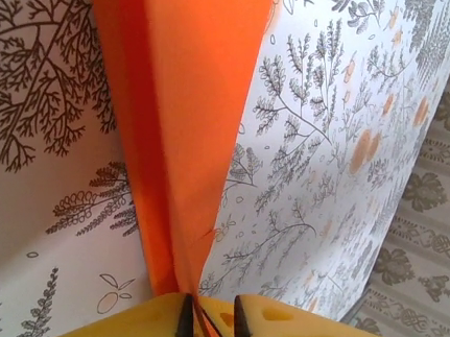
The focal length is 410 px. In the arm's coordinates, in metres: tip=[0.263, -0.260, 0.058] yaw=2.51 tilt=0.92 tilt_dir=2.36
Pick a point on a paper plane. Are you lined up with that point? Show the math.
Paper plane: pixel (183, 69)
Where the gripper would land if it went straight down: (90, 234)
Error right in the image ≈ 0.040 m
Error up in the image ≈ 0.038 m
Image right, in the arm's axes = (cos(yaw), sin(yaw)) = (cos(2.51), sin(2.51)) = (-0.807, 0.590)
Image up, in the arm's axes = (-sin(yaw), cos(yaw)) = (-0.590, -0.807)
Move = error right × image right + error up × image up = 0.040 × (-0.807, 0.590) + 0.038 × (-0.590, -0.807) = (-0.055, -0.007) m
New position = tip + move = (0.263, -0.260) + (-0.055, -0.007) = (0.208, -0.267) m
Length of the move = √((-0.055)² + (-0.007)²) = 0.055 m
Lined up (within 0.02 m)? 0.055 ≥ 0.02, so no
